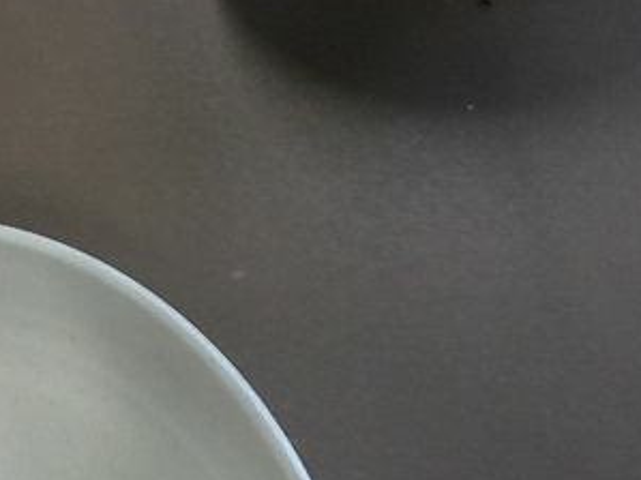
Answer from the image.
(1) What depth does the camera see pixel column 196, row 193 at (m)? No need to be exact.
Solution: Around 0.22 m.
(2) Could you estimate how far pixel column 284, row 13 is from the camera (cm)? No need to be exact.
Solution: It's roughly 23 cm from the lens.
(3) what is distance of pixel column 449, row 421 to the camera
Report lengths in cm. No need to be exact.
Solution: 20 cm or so.
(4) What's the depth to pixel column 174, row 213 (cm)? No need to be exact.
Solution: About 22 cm from the camera.
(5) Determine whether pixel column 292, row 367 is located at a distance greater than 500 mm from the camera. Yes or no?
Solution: no
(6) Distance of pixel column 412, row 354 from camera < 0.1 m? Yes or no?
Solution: no
